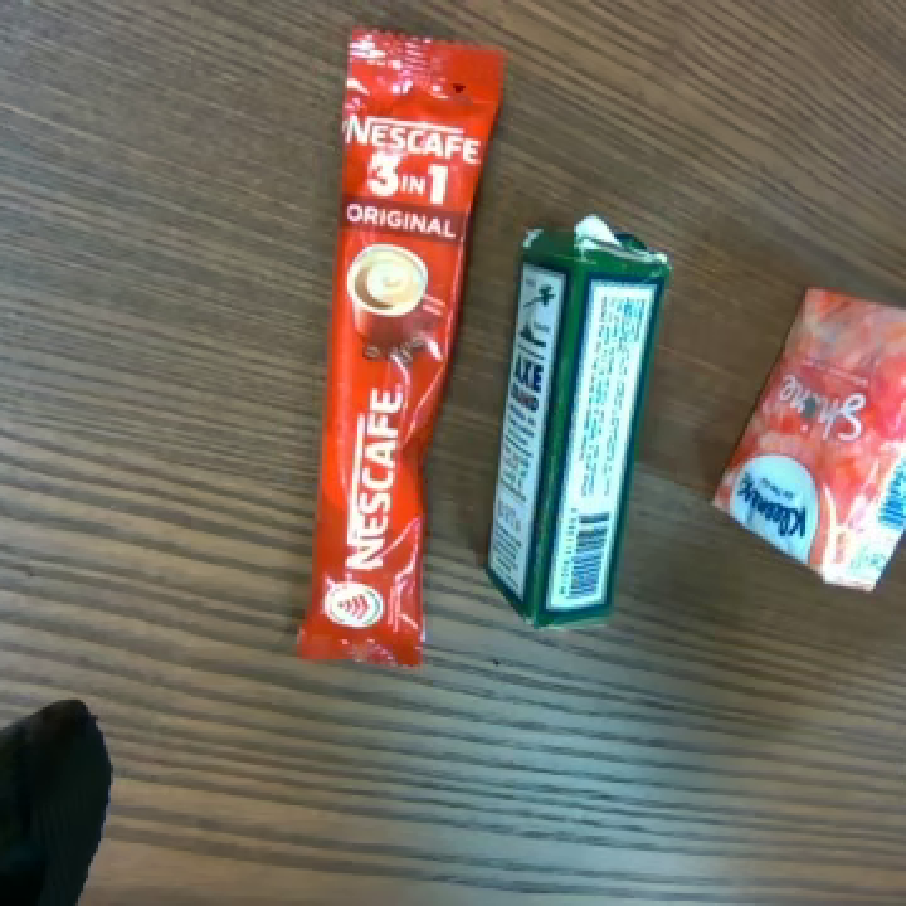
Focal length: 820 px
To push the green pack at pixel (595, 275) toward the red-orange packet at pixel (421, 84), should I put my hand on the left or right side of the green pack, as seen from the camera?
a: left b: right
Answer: b
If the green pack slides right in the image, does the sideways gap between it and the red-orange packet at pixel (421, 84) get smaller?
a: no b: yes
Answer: a
